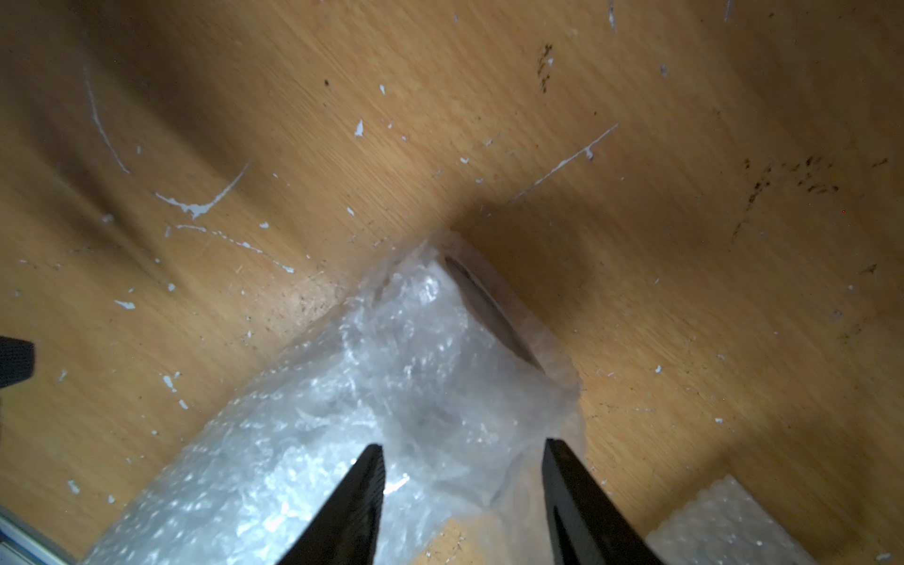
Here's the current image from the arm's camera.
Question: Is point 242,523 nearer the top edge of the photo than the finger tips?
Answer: no

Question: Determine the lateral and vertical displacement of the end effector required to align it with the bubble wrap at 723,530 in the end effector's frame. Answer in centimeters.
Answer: 12.9 centimeters right; 8.1 centimeters down

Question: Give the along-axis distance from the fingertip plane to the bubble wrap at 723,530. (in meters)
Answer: 0.025 meters

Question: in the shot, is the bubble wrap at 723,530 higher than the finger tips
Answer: no

